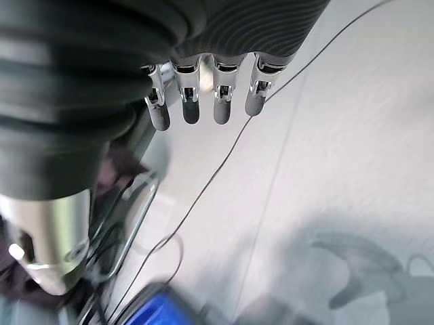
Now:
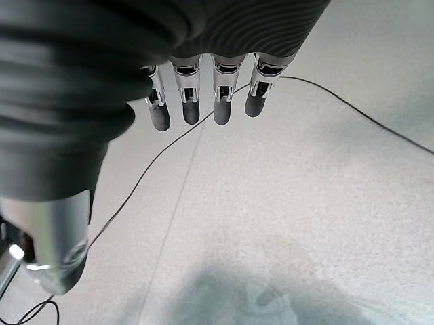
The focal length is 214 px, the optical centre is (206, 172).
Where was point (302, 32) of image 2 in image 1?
on the gripper
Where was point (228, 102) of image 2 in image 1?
on the gripper
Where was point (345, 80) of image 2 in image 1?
out of view
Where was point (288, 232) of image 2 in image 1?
[431, 177]
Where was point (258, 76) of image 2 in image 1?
on the gripper
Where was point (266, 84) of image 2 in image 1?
on the gripper
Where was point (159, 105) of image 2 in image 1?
on the gripper
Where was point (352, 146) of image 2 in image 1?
out of view
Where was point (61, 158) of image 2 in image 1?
on the gripper
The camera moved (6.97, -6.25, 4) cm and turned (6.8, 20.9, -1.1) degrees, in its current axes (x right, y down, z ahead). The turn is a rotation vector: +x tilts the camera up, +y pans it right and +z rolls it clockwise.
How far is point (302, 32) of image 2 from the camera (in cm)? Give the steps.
In image 1: it moves with the camera, so can't triangulate
Estimated depth ≈ 8.4 cm
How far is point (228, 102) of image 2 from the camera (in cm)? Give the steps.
In image 1: it moves with the camera, so can't triangulate
Estimated depth ≈ 18.3 cm
